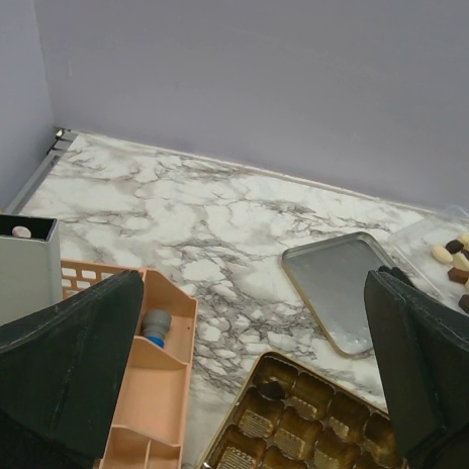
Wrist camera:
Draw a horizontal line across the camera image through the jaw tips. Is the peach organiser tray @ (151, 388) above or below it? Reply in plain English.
The peach organiser tray @ (151, 388) appears below the jaw tips in the camera image.
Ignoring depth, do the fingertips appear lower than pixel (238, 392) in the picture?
No.
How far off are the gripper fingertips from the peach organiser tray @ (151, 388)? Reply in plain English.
31.7 cm.
